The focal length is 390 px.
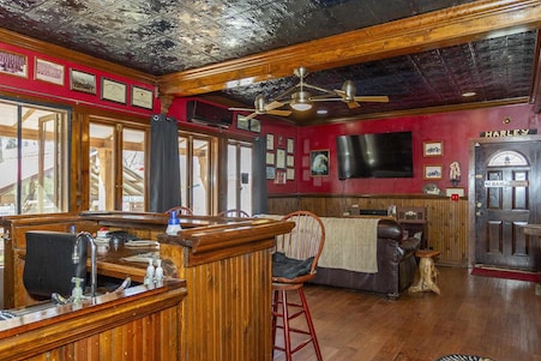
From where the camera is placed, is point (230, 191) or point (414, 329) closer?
point (414, 329)

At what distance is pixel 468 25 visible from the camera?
308 centimetres

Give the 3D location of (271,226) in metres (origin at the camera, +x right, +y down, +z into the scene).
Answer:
(0.01, 0.25, 2.09)

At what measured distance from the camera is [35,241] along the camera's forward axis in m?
2.01

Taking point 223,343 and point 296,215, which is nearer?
point 223,343

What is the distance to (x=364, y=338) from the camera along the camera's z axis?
320cm

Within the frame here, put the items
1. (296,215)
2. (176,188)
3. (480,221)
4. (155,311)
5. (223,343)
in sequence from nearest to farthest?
1. (155,311)
2. (223,343)
3. (296,215)
4. (176,188)
5. (480,221)

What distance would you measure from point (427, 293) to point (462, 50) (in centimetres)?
280

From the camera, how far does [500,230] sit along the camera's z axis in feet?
19.9

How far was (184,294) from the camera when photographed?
5.23ft

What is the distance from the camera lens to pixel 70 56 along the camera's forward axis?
13.9 ft

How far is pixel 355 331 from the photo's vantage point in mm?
3363

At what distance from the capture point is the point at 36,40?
12.9 feet

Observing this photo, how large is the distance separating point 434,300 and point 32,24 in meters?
4.91

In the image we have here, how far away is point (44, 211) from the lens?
4241 millimetres

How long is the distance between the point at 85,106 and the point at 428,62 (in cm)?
389

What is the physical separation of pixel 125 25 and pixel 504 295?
5043mm

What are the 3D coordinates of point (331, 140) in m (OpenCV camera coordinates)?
(1.27, -0.81, 8.00)

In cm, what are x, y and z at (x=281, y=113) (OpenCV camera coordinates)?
(13, -79, 461)

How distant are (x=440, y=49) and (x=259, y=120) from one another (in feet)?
12.9

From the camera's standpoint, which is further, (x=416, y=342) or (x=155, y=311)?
(x=416, y=342)

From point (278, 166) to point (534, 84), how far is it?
4477 millimetres

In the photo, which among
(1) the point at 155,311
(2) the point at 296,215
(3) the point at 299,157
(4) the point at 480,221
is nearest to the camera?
(1) the point at 155,311
